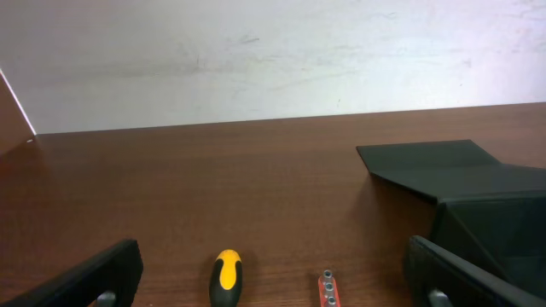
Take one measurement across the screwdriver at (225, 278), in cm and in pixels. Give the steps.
True size ≈ 2.8 cm
Edges: (211, 278), (241, 278)
Size in the image = 241 − 211 = 30 px
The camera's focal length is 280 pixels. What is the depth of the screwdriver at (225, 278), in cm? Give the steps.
Distance = focal length × true size ÷ size in the image = 280 × 2.8 ÷ 30 = 26.1 cm
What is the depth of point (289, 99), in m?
0.601
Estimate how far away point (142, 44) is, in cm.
53.3
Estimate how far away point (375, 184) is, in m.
0.400
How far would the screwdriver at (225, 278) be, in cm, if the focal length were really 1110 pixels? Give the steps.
Distance = focal length × true size ÷ size in the image = 1110 × 2.8 ÷ 30 = 103.6 cm
